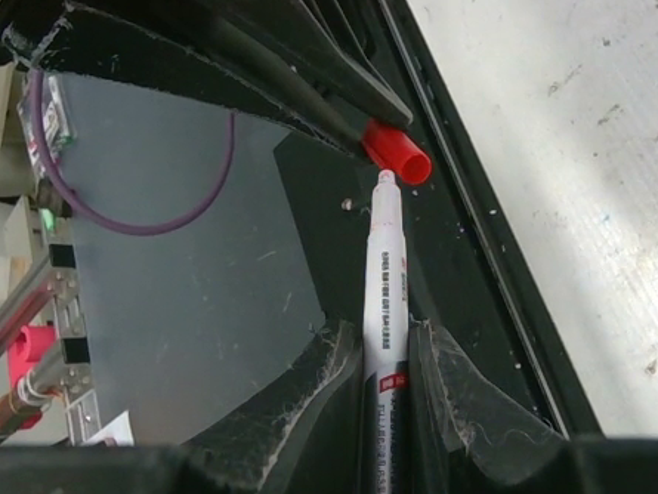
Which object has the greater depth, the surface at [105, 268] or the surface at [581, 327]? the surface at [105, 268]
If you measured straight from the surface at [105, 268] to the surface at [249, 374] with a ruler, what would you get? approximately 29.0 cm
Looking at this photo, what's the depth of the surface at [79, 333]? approximately 76.2 cm
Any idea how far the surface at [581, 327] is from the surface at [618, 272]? approximately 3.4 cm
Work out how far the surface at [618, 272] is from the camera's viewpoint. approximately 30.7 cm
